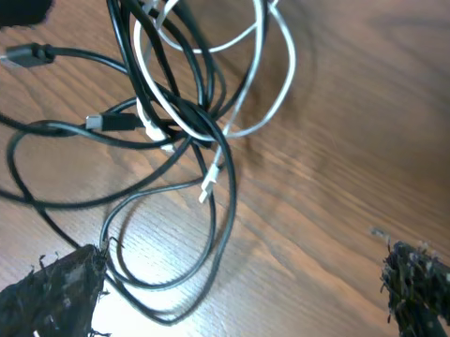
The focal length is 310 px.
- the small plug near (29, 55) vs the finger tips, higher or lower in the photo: higher
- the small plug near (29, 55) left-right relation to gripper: left
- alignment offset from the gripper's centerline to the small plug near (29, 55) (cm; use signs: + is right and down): [-10, -6]
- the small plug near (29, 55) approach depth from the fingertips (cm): 8
